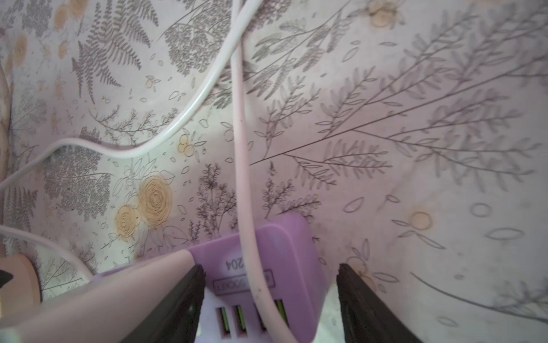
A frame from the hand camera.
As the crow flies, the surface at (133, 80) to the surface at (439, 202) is 0.235 metres.
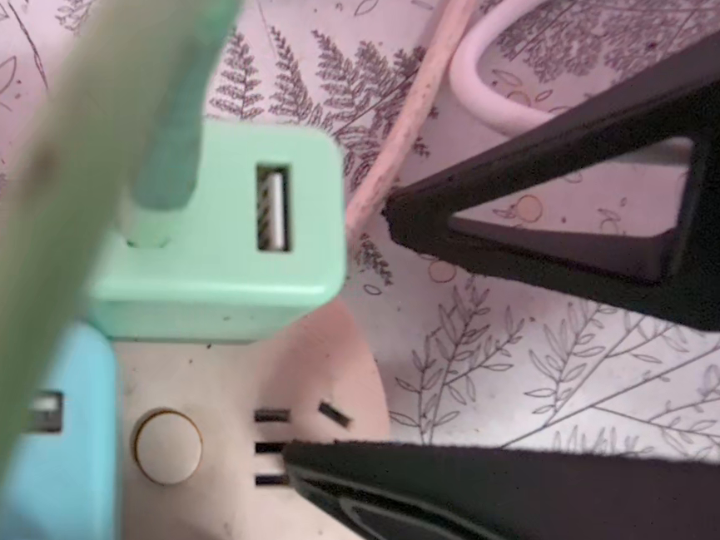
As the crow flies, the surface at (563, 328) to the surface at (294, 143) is 0.130 metres.
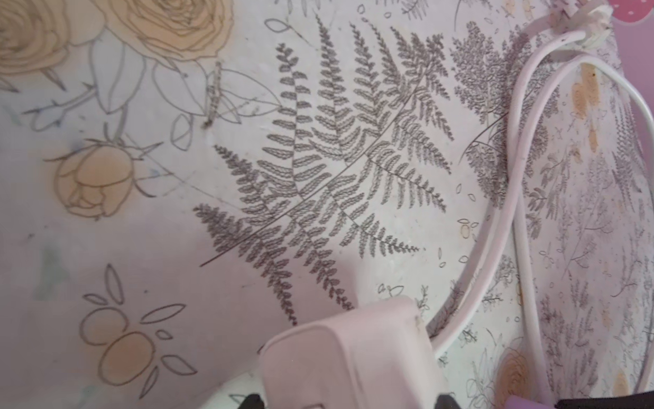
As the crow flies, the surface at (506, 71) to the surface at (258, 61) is 0.178 metres.
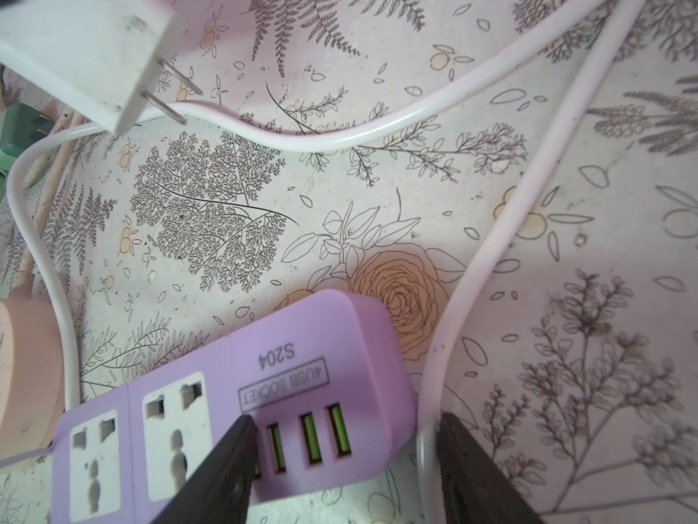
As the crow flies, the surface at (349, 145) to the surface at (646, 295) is 0.111 metres.
